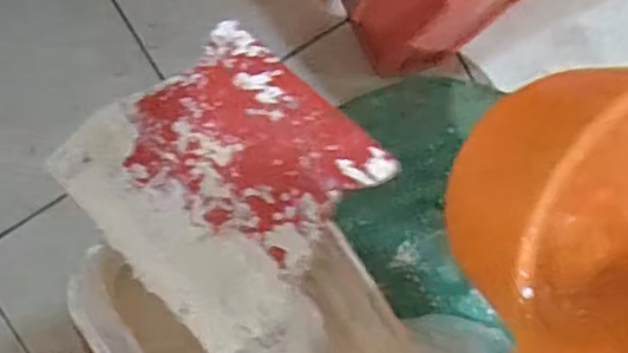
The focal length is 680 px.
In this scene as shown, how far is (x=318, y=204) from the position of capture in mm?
283

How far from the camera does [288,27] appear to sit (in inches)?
30.07

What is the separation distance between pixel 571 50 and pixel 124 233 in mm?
670

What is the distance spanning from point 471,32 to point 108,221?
1.626 feet

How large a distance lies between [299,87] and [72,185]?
10.8cm

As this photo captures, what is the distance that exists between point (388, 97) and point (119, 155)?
305mm

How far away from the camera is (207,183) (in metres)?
0.291

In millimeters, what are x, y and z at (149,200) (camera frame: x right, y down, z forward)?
(-71, 10, 289)

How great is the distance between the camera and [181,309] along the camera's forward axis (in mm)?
270

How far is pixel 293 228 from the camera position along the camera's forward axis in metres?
0.280

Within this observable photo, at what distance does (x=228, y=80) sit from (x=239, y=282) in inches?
3.64

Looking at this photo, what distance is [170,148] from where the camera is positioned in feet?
0.981

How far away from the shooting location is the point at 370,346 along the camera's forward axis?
33.9cm

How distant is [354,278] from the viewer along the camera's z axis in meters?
0.313

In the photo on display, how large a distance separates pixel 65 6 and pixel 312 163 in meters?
0.577

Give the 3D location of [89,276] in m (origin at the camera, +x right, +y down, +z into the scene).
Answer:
(-0.100, 0.044, 0.292)

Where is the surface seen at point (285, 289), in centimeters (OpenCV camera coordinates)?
(-1.2, 4.6, 27.1)

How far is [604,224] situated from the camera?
0.307 m
